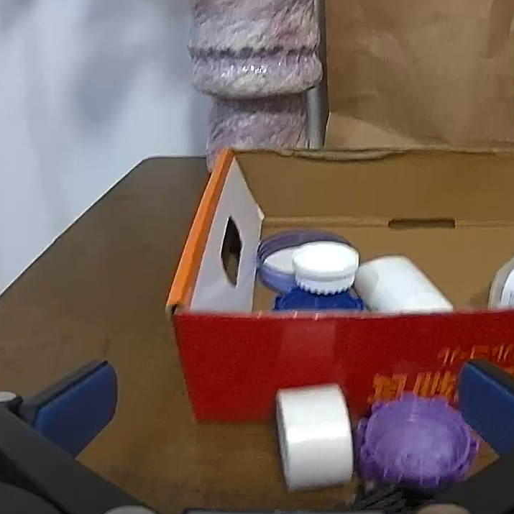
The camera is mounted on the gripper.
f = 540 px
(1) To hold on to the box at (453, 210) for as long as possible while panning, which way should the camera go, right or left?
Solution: right
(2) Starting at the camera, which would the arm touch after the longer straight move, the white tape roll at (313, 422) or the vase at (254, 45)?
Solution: the vase
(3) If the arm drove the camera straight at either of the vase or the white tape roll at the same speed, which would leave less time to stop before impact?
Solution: the white tape roll
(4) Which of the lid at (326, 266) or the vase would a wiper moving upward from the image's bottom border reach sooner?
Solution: the lid
